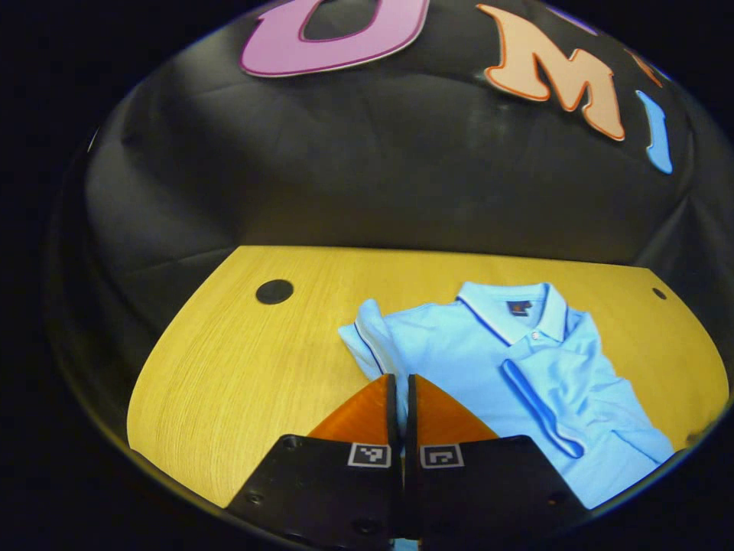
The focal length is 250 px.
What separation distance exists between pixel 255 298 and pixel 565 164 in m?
0.522

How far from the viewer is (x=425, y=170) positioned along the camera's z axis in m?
0.313

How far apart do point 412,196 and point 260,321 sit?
0.927ft

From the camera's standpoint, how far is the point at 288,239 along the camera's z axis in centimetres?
40.9

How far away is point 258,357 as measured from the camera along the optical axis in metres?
0.220

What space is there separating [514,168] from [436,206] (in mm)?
144

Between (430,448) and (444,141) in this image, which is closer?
(430,448)

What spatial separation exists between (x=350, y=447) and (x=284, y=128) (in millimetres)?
390

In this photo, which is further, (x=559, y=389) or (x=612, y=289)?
(x=612, y=289)

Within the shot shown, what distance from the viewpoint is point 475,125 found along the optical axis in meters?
0.258

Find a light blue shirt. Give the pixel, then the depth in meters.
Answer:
(481, 360), 0.214 meters

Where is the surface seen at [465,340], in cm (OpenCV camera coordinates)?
(10.4, 8.0, 24.0)

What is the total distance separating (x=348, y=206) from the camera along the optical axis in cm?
36.0

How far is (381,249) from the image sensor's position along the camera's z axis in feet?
1.325

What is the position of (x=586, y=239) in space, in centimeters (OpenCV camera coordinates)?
(42.9, -8.8, 33.6)

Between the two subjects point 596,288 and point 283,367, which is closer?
point 283,367

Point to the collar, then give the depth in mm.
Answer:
[521,310], 272 mm

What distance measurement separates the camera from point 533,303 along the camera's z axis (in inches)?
11.04

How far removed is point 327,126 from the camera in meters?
0.279
